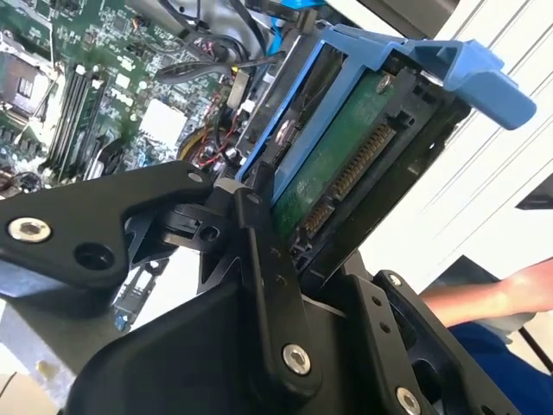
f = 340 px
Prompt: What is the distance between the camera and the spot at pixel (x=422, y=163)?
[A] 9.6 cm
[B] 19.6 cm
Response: [A]

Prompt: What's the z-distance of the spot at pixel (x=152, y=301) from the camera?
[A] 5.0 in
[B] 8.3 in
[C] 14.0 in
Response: [C]

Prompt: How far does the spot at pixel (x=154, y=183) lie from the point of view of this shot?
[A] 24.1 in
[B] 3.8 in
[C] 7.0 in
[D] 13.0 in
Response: [B]

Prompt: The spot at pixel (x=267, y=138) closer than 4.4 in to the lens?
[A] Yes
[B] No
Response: [B]

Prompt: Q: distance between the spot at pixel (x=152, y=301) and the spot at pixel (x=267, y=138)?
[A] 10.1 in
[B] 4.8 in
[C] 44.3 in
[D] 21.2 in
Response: [A]

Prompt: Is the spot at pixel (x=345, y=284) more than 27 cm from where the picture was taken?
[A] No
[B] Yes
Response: [A]

